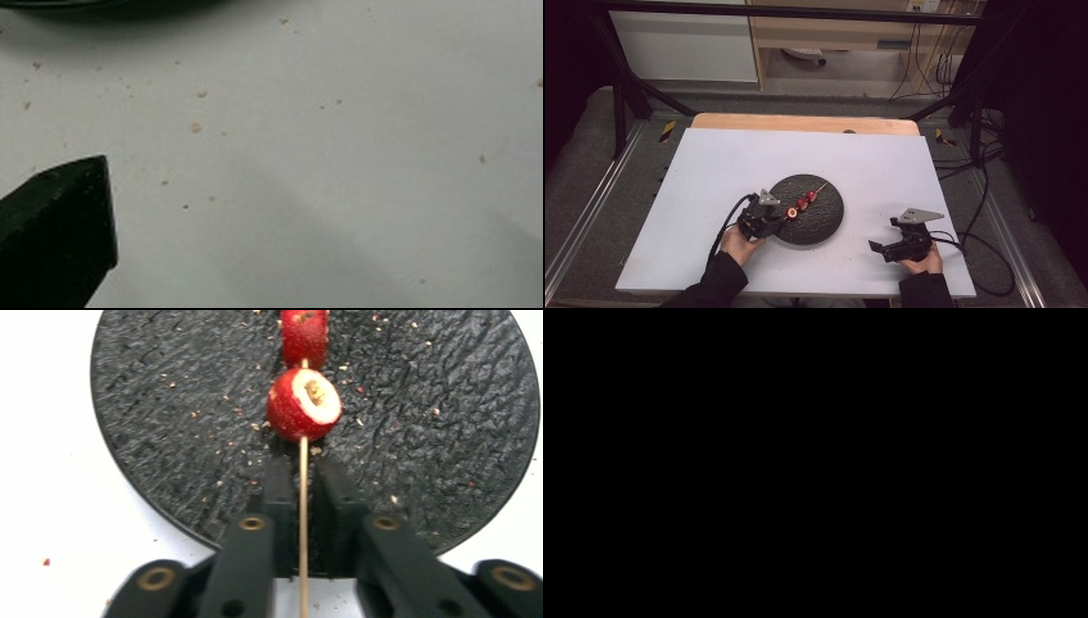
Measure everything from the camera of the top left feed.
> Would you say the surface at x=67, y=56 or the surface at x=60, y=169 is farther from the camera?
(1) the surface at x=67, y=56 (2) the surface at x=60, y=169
(1)
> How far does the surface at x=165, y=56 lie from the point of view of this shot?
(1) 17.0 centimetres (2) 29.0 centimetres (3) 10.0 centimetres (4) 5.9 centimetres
(1)
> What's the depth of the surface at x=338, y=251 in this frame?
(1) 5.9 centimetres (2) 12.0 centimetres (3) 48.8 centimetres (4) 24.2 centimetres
(2)
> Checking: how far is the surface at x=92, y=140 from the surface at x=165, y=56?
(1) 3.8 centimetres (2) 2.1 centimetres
(1)
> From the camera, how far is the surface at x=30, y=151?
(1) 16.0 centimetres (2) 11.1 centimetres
(1)
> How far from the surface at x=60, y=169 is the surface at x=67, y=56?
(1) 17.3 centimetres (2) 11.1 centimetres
(2)
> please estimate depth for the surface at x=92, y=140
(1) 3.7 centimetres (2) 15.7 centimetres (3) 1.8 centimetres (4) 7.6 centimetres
(2)
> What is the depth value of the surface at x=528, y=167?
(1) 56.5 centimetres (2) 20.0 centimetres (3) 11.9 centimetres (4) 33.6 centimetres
(3)
